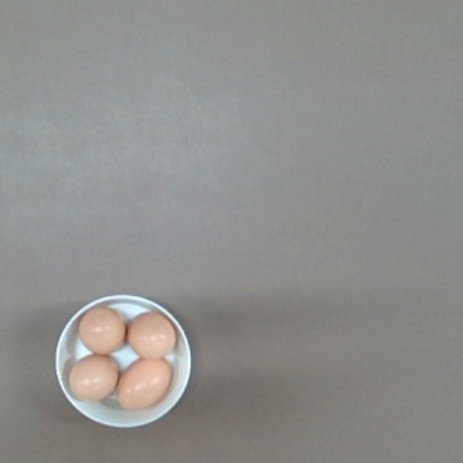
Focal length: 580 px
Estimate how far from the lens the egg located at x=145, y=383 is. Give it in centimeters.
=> Around 50.6 centimeters
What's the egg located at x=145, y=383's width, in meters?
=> Around 0.045 meters
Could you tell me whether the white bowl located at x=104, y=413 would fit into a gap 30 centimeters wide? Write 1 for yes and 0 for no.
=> 1
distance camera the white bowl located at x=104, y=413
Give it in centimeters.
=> Around 52.5 centimeters
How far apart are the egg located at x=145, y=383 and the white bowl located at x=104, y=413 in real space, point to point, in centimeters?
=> Around 5.1 centimeters
